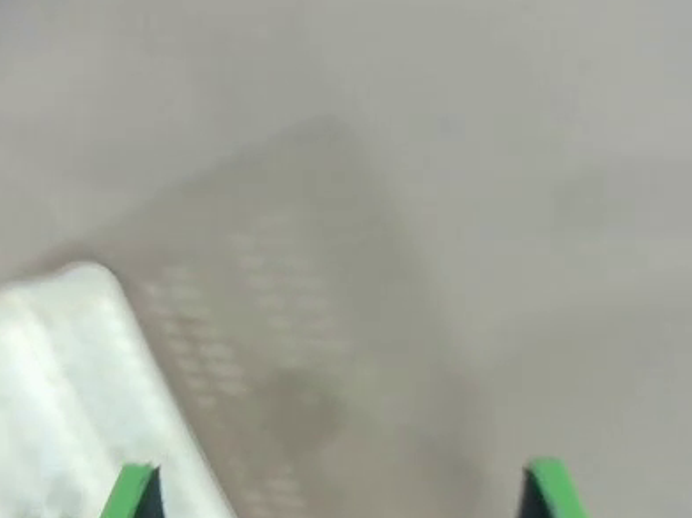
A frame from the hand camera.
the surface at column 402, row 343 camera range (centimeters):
33.0
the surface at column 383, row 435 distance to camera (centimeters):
33.6
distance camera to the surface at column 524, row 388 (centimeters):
32.7
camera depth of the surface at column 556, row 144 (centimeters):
31.2
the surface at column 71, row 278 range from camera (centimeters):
31.7
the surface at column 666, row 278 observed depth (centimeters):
31.4
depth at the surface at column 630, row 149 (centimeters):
30.9
